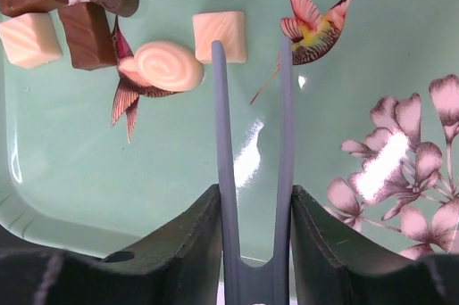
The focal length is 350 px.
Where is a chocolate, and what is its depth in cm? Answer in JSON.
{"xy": [83, 19], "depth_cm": 18.6}
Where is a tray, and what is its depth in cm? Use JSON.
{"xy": [445, 10], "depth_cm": 17.1}
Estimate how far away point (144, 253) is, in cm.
7.8
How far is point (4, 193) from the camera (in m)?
0.229
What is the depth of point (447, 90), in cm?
17.9
